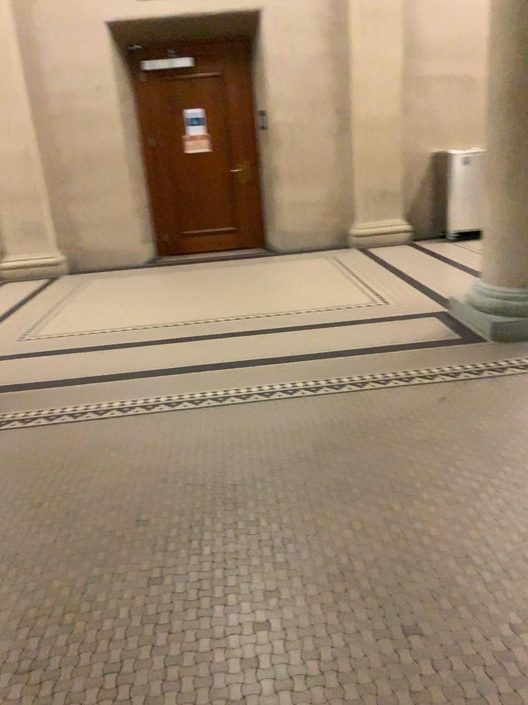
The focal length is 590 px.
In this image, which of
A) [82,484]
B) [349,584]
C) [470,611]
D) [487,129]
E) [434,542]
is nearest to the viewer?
[470,611]

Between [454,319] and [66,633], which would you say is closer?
[66,633]

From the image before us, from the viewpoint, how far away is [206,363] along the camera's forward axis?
3607 millimetres

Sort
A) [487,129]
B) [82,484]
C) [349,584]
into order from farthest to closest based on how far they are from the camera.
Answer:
[487,129], [82,484], [349,584]

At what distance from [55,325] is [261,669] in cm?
373

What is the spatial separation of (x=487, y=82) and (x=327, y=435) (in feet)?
7.61

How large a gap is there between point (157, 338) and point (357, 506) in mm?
2427

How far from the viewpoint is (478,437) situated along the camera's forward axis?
2.48 m

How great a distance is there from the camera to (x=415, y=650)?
1484mm

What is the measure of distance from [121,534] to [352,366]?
176 cm

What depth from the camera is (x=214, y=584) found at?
5.79 feet

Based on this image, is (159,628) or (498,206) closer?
(159,628)

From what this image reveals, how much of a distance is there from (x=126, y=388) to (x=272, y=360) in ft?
2.88

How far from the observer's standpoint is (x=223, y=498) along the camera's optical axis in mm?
2203

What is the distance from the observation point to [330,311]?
4.43m

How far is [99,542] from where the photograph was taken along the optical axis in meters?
2.01

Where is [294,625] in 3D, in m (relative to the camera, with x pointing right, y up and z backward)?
(0.09, -0.76, -1.59)

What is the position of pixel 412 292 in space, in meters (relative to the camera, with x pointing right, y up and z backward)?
(1.21, 0.43, -4.75)

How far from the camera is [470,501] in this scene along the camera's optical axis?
2.06 metres

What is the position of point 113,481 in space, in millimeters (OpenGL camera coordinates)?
(-610, -557, -2381)

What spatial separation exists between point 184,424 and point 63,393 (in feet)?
2.99

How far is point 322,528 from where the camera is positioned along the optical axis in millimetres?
1979
